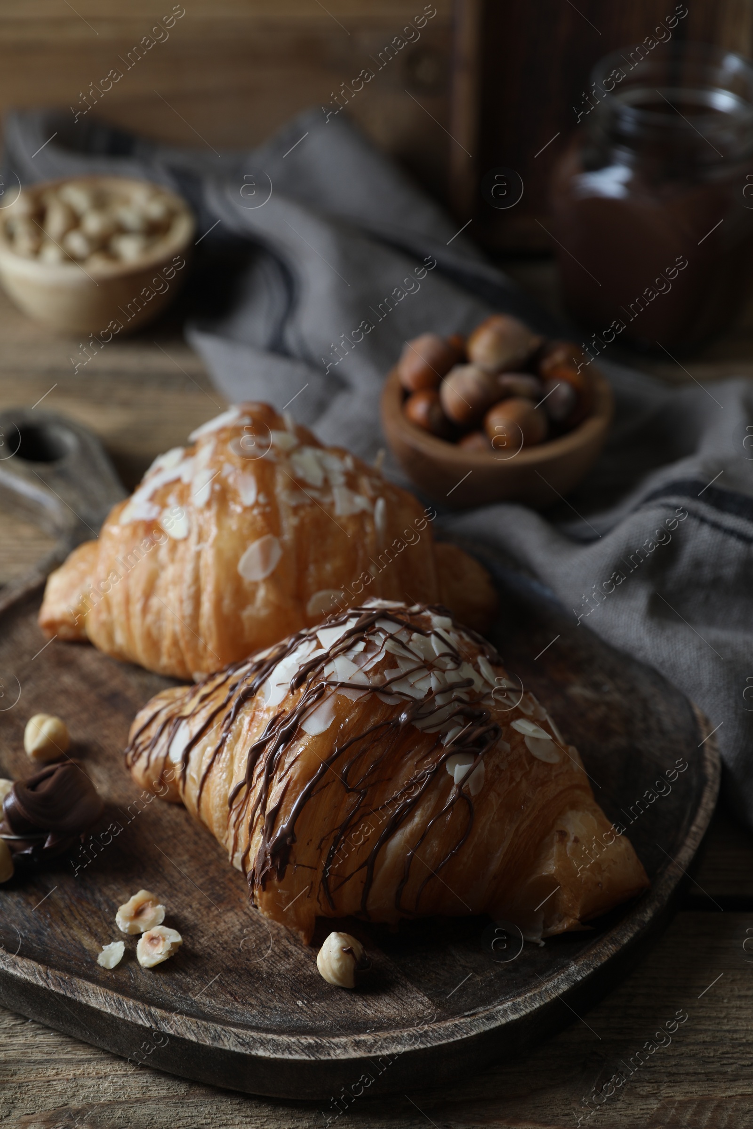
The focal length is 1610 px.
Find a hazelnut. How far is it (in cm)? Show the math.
Pixel: (501, 343)
Opposite edges: (468, 349), (540, 337)
Size in pixels = √((540 - 468)² + (349 - 337)²) = 73 px
Actual size ≈ 2.7 cm
Depth = focal length · actual size / size in pixels = 1610 · 2.7 / 73 = 59.5 cm
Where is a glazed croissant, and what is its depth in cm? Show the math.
Pixel: (388, 780)
Opposite edges: (140, 712), (637, 857)
Size in pixels = √((637 - 140)² + (857 - 712)²) = 518 px
Actual size ≈ 14.7 cm
Depth = focal length · actual size / size in pixels = 1610 · 14.7 / 518 = 45.7 cm
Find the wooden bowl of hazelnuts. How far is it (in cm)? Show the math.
Pixel: (494, 416)
Opposite edges: (381, 411), (610, 420)
Size in pixels = √((610 - 381)² + (420 - 411)²) = 229 px
Actual size ≈ 8.3 cm
Depth = focal length · actual size / size in pixels = 1610 · 8.3 / 229 = 58.4 cm
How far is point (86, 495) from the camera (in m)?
0.60
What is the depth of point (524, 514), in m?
0.58
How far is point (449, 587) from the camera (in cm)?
54.1
